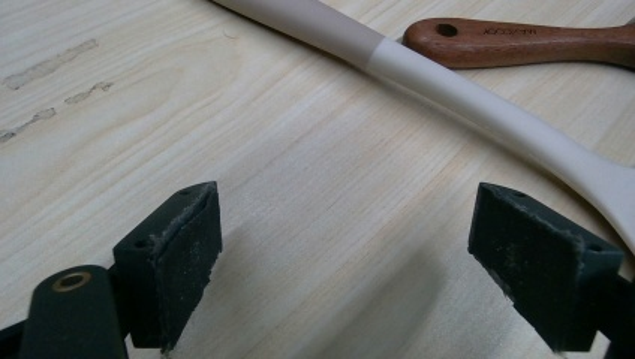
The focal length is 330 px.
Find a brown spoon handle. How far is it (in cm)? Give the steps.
Pixel: (524, 44)
Edges: (518, 24), (518, 65)
Apparent size = 65 - 24 = 41 px
Actual size ≈ 1.8 cm
Depth = focal length · actual size / apparent size = 330 · 1.8 / 41 = 14.5 cm
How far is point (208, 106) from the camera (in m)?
0.133
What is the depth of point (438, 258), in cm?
11.1
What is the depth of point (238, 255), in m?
0.107
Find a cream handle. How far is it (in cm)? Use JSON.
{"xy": [450, 90], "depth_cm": 12.4}
